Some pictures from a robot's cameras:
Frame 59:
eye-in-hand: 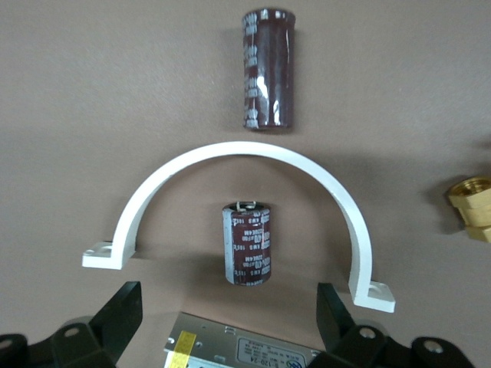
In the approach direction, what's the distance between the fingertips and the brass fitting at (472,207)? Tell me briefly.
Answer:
Roughly 0.015m ahead of the tips.
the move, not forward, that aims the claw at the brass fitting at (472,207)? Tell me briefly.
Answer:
It needs 0.143m right and 0.049m up.
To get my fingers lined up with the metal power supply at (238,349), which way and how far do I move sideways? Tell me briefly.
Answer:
Around 0.004m right.
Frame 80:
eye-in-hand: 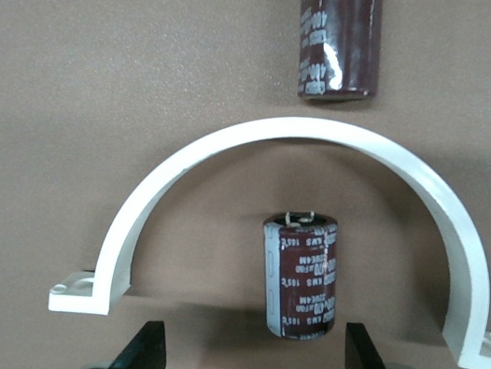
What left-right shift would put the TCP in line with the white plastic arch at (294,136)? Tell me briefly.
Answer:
Approximately 0.017m right.
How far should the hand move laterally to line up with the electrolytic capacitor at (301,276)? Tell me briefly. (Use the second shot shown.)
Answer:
Estimate: 0.020m right.
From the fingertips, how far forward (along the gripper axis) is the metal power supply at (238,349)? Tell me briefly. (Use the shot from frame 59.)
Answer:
I'd say 0.030m.
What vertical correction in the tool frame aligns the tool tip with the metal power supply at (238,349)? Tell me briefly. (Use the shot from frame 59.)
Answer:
Shift 0.049m down to line up.
